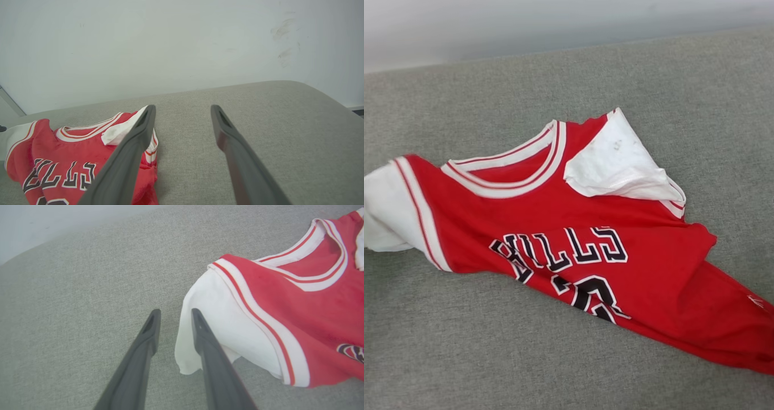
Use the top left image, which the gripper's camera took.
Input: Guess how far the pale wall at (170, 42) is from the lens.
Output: 0.529 m.
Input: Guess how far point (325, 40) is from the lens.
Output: 0.494 m.
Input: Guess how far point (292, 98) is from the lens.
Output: 0.320 m.
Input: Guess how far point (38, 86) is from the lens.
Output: 0.669 m.
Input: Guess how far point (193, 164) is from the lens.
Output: 0.211 m.
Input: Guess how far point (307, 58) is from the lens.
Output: 0.528 m.
